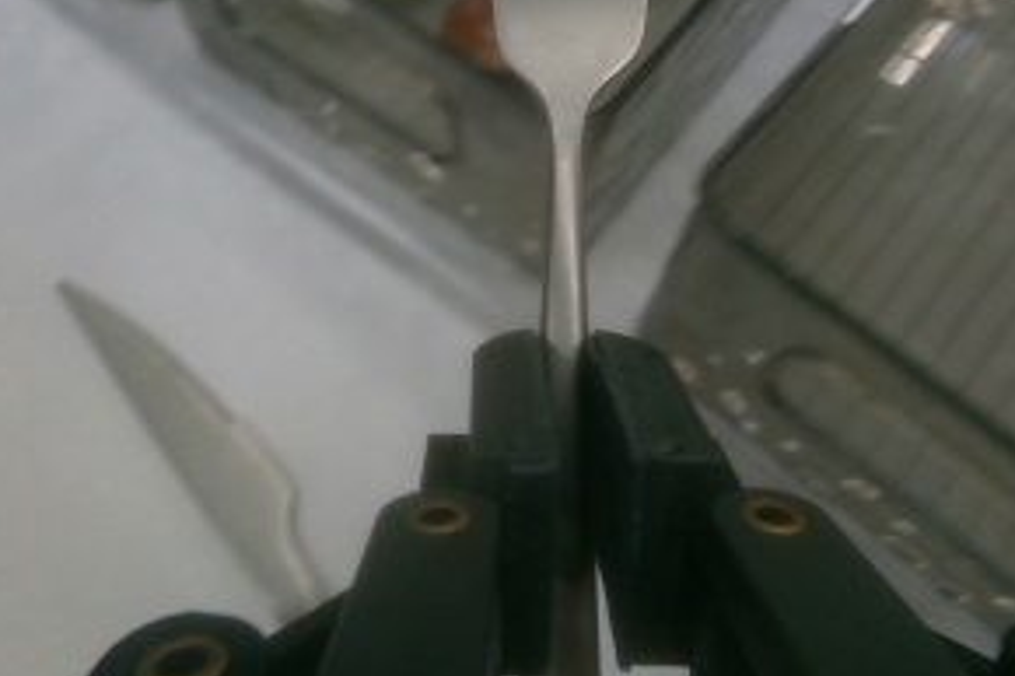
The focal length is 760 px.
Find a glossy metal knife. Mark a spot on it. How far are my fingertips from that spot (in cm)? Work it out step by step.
Where the fingertips would meet: pixel (556, 384), depth ≈ 11.2 cm
Glossy metal knife: pixel (201, 429), depth ≈ 20.8 cm
Forward = object depth - fingertip depth = 20.8 - 11.2 = 9.6 cm
Right of the fingertips ≈ -8.9 cm
Down from the fingertips ≈ 1.8 cm
Straight-line distance = √(forward² + right² + down²) = √(9.6² + (-8.9)² + 1.8²) = 13.2 cm
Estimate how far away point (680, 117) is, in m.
0.23
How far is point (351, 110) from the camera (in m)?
0.21
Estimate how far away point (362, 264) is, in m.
0.23
